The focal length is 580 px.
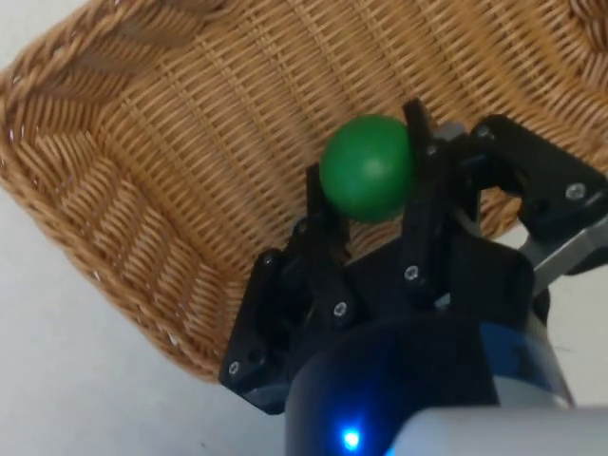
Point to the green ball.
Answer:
(368, 168)

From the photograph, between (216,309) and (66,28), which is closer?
(66,28)

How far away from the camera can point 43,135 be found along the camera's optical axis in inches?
11.11

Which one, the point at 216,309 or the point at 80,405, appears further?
the point at 80,405

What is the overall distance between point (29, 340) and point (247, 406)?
0.15 meters

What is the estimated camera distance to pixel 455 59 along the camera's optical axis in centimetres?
30.1

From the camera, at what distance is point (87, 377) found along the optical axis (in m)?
0.39

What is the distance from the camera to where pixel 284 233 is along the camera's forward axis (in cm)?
33.9

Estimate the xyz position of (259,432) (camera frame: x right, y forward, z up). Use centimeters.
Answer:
(-3.3, 41.6, -13.9)

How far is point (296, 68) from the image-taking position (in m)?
0.30

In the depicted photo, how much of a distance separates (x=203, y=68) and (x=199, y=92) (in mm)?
12

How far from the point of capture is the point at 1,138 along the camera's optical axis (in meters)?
0.26

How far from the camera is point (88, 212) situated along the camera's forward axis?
0.29 m

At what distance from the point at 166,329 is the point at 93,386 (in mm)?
126

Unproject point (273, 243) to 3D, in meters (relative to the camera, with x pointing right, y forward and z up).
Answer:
(-0.019, 0.342, -0.003)

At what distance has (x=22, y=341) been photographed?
37.8 cm

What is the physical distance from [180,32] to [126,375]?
0.23 meters
